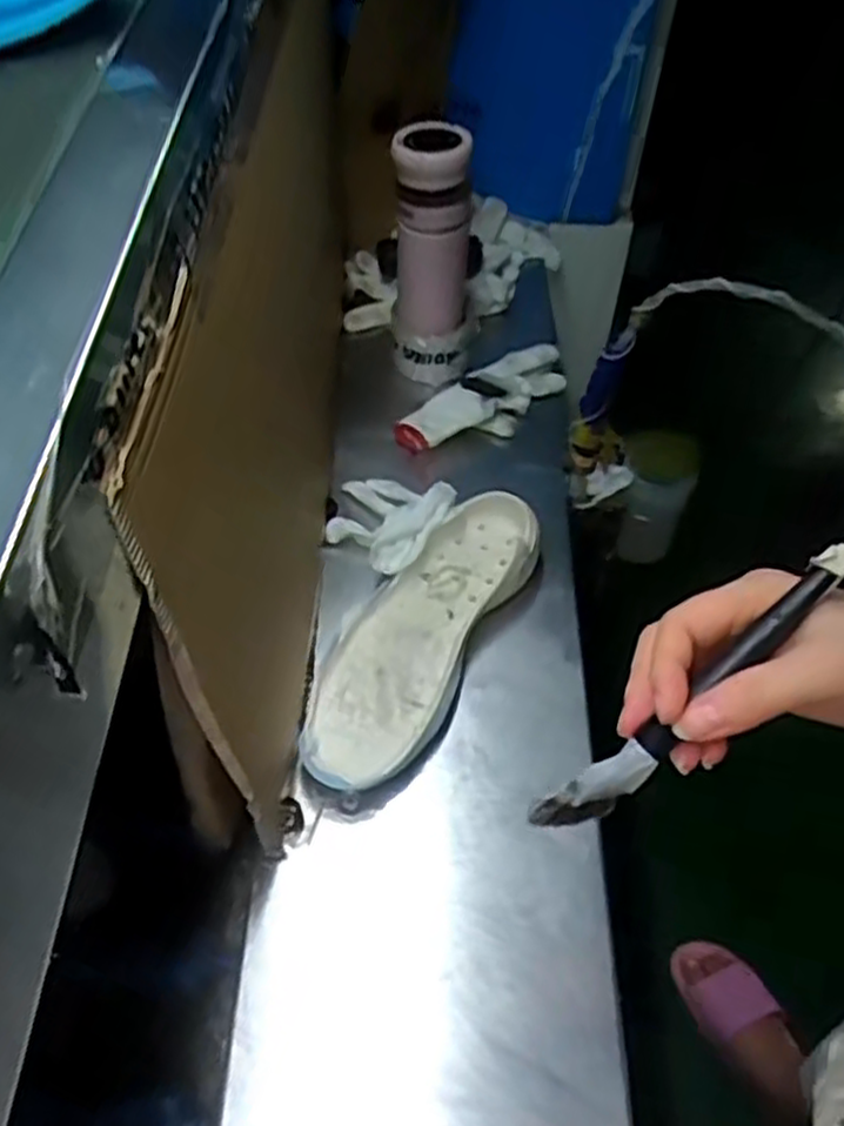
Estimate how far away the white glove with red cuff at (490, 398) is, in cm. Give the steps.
Endpoints: (396, 442), (559, 362)
Real size ≈ 17.4 cm
Size in pixels = √((559 − 396)² + (442 − 362)²) = 182 px
Focal length ≈ 880 px
Depth = focal length × real size ÷ size in pixels = 880 × 17.4 ÷ 182 = 84.1 cm
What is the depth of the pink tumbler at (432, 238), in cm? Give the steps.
Endpoints: (430, 121), (430, 387)
Real size ≈ 24.4 cm
Size in pixels = 387 − 121 = 266 px
Depth = focal length × real size ÷ size in pixels = 880 × 24.4 ÷ 266 = 80.7 cm
